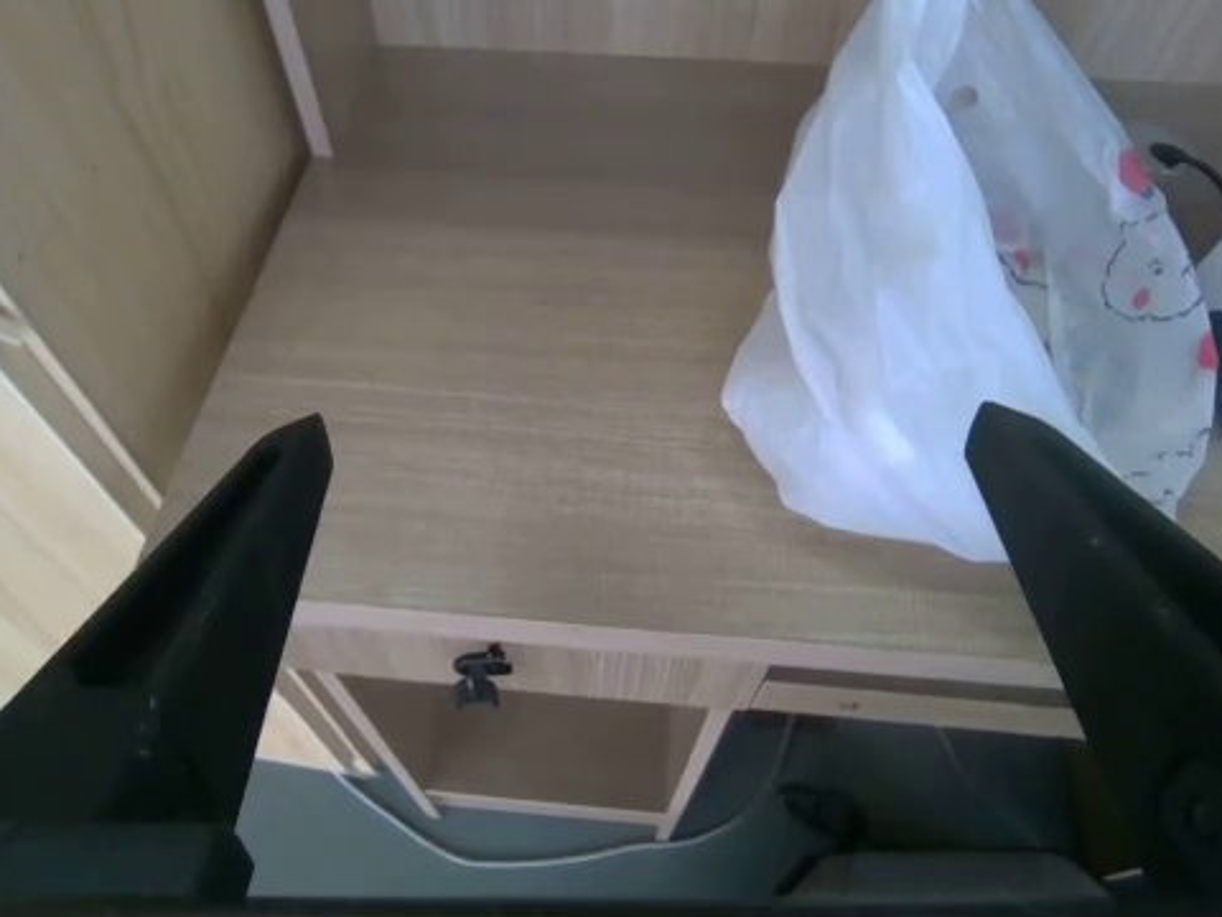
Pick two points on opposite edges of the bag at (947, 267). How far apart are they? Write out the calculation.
Physical size ≈ 21.9 cm
Endpoints: (776, 225), (1210, 334)
Size in pixels = sqrt((1210 - 776)^2 + (334 - 225)^2) = 447 px
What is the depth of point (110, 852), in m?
0.06
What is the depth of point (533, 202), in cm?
53.3
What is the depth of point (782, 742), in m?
1.02
